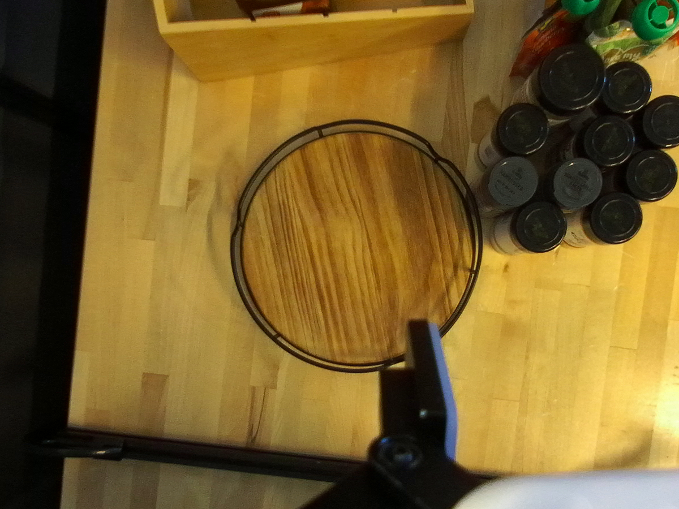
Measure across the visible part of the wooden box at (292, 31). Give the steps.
True span ~ 28.4 cm
Opposite edges: (160, 31), (464, 31)
Span in pixels = 464 - 160 = 304 px
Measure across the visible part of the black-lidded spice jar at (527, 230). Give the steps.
True span ~ 4.0 cm
Opposite edges: (526, 204), (529, 252)
Span in pixels = sqrt((529 - 526)**2 + (252 - 204)**2) = 48 px
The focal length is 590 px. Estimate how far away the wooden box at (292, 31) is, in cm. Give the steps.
Distance from the camera = focal length * true span / span in pixels = 590 * 28.4 / 304 = 55.1 cm
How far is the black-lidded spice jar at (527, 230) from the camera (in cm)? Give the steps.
Distance from the camera = focal length * true span / span in pixels = 590 * 4.0 / 48 = 49.2 cm
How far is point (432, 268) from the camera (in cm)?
58.6
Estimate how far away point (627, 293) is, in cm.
60.9
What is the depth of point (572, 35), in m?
0.503
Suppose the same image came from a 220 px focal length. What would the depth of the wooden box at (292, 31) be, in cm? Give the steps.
Distance from the camera = focal length * true span / span in pixels = 220 * 28.4 / 304 = 20.6 cm
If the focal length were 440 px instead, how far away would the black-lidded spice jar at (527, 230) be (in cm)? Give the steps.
Distance from the camera = focal length * true span / span in pixels = 440 * 4.0 / 48 = 36.7 cm
